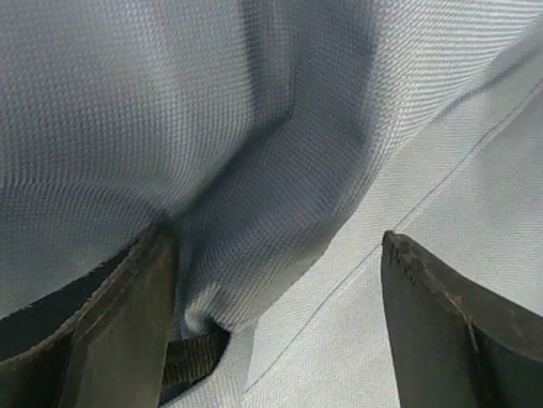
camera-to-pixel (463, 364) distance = 82 mm
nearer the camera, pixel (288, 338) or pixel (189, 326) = pixel (189, 326)
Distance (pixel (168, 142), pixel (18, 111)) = 30 mm
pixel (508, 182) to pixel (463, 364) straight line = 155 mm
